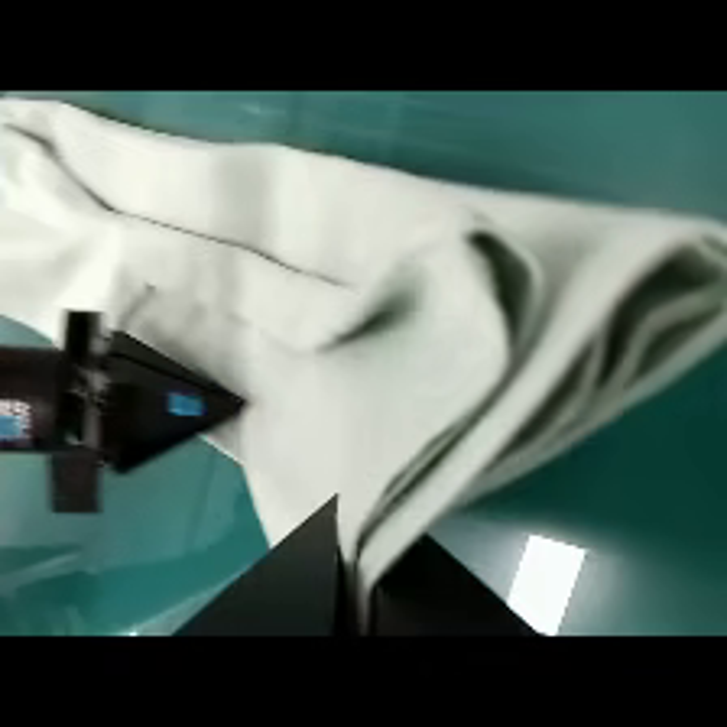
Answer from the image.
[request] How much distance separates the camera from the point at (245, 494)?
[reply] Around 417 mm
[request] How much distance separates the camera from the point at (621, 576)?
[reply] Around 286 mm
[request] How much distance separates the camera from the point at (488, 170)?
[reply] Around 321 mm
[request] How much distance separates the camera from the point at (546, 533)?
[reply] Around 306 mm
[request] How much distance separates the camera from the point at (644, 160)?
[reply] Around 277 mm
